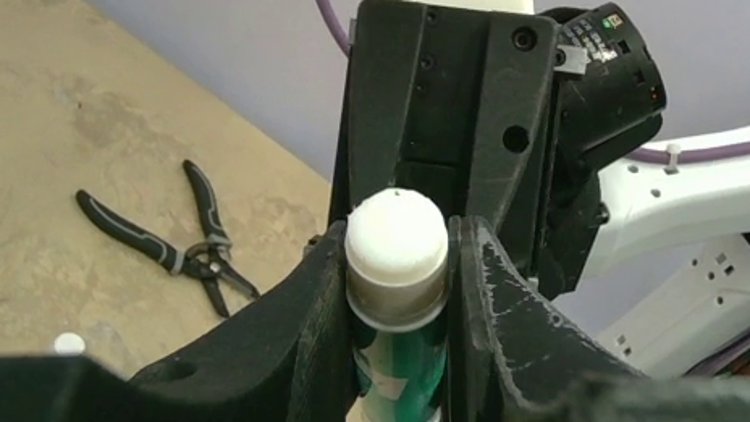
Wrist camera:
distance from fingertips to the glue stick at <396, 222>? [centimeters]
Answer:
The gap is 3.4 centimetres.
